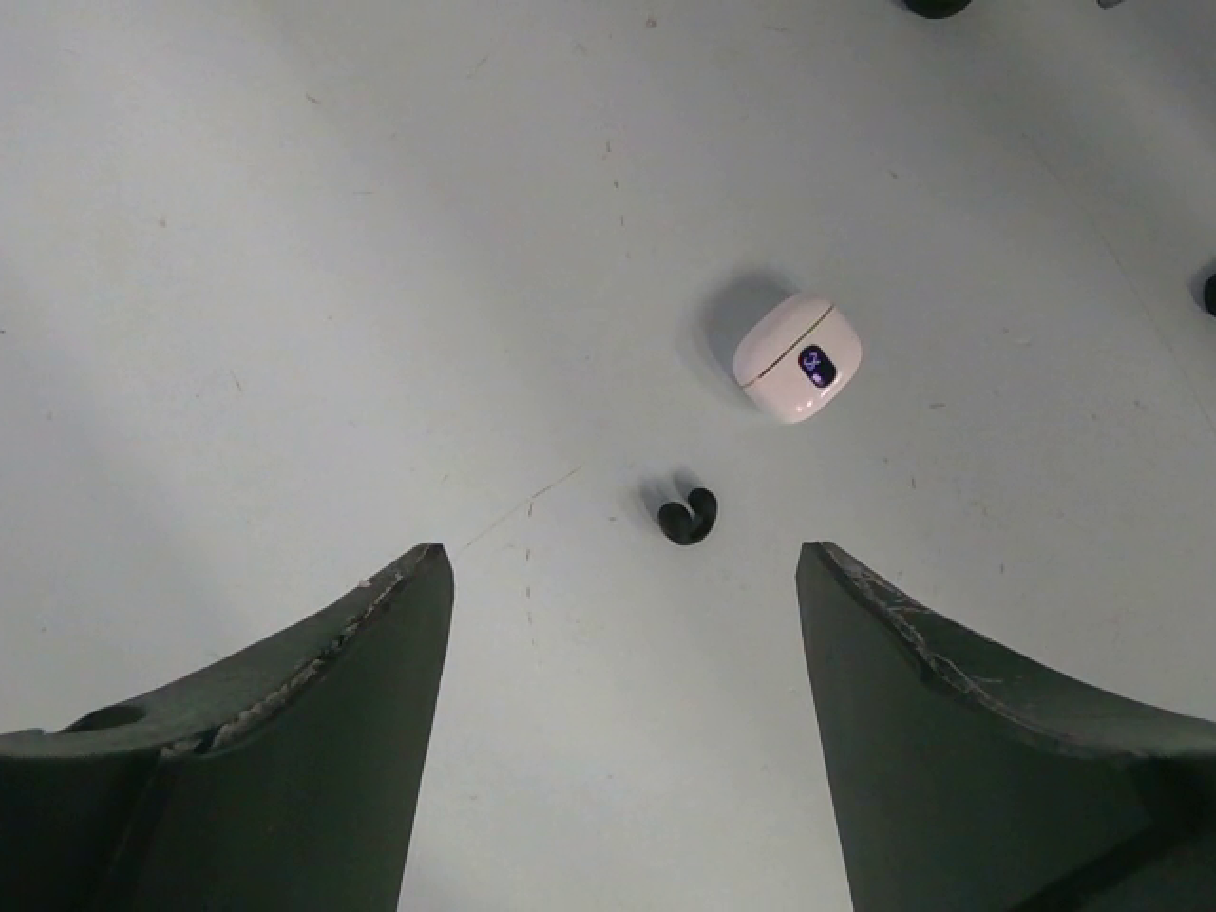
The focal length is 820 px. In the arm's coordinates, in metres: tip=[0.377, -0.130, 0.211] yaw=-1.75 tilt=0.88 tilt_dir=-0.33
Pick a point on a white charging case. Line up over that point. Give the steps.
White charging case: pixel (797, 360)
Where the gripper would land: (549, 500)
Offset right in the image ≈ 0.102 m
Offset up in the image ≈ 0.058 m
Image right, in the arm's axes = (cos(yaw), sin(yaw)) = (cos(-1.75), sin(-1.75)) = (-0.178, -0.984)
Image up, in the arm's axes = (-sin(yaw), cos(yaw)) = (0.984, -0.178)
Move = offset right × image right + offset up × image up = 0.102 × (-0.178, -0.984) + 0.058 × (0.984, -0.178) = (0.039, -0.111) m
Goal = tip + move = (0.377, -0.130) + (0.039, -0.111) = (0.416, -0.241) m
Length of the move = √(0.039² + (-0.111)²) = 0.118 m
Lined up before moving (within 0.02 m)? 0.118 ≥ 0.02, so no
